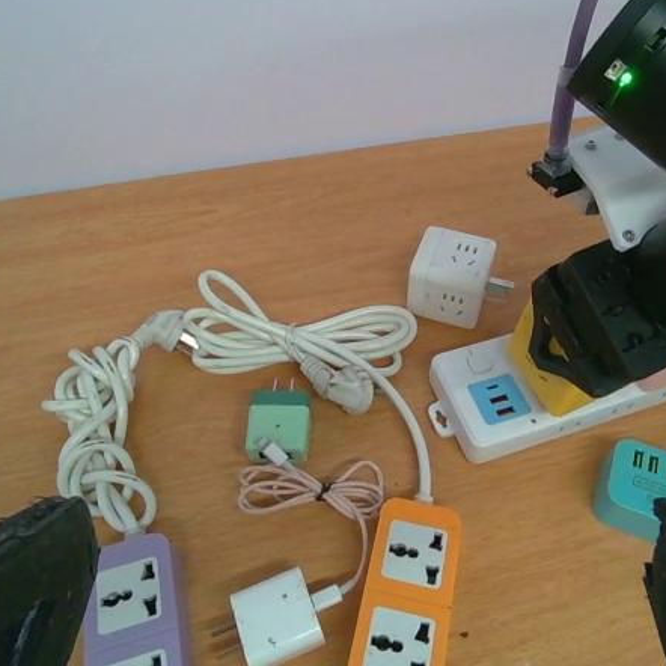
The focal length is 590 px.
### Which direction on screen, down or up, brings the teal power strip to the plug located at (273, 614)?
Down.

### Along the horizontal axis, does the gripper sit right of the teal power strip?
No.

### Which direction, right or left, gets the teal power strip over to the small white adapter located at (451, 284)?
Left.

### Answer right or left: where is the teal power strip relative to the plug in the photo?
Right.

